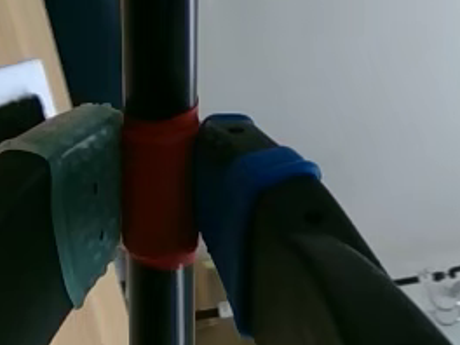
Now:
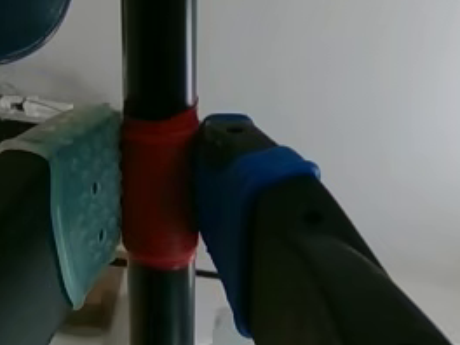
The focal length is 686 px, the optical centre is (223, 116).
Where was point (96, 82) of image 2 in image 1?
hidden
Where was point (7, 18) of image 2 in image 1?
hidden
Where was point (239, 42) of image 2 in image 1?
[313, 72]
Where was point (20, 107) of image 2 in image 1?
hidden
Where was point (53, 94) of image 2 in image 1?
hidden
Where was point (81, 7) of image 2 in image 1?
hidden
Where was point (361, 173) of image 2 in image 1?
out of view
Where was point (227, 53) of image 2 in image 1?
[305, 85]
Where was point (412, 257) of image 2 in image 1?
out of view
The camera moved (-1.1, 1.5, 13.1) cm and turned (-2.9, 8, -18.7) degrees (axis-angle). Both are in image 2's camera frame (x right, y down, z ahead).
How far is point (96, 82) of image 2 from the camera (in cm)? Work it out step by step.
Same point in image 1: hidden, so can't triangulate
Estimated depth ≈ 180.5 cm
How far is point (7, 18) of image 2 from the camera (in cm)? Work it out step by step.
Same point in image 1: hidden, so can't triangulate
Estimated depth ≈ 55.6 cm
